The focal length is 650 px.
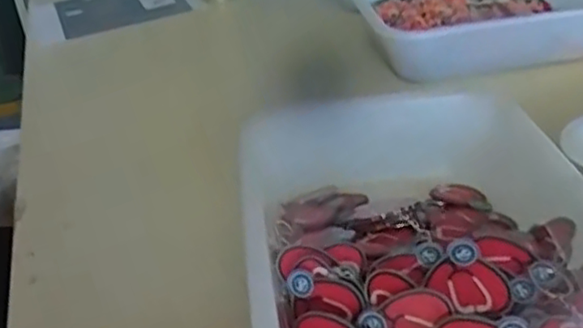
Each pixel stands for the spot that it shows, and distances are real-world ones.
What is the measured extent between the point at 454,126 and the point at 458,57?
202 millimetres

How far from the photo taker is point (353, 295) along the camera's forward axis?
42.9 cm

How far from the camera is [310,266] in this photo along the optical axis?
445mm

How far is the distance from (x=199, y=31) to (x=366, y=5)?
309mm

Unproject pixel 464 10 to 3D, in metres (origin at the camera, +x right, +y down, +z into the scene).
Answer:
(0.216, -0.194, 0.840)

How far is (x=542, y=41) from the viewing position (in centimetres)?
79.0

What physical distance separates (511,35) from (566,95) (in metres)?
0.103

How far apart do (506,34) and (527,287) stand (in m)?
0.434

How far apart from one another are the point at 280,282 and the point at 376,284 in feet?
0.226

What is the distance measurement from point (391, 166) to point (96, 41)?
24.33 inches

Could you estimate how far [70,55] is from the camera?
104.1 cm

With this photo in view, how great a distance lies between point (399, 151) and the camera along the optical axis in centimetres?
62.6

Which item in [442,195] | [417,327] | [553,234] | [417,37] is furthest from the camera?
[417,37]

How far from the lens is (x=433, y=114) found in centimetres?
61.9

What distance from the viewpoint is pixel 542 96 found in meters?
0.792

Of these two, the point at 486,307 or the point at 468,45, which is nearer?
the point at 486,307

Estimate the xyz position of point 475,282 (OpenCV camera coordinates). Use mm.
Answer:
(113, 73, 420)

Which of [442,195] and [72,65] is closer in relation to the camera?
[442,195]

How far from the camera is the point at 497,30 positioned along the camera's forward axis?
76.7 centimetres

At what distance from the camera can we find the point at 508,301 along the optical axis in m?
0.408

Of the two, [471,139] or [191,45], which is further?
[191,45]

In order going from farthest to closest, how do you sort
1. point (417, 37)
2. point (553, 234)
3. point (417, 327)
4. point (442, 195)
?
1. point (417, 37)
2. point (442, 195)
3. point (553, 234)
4. point (417, 327)

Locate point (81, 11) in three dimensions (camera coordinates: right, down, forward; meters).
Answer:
(-0.375, -0.272, 1.122)
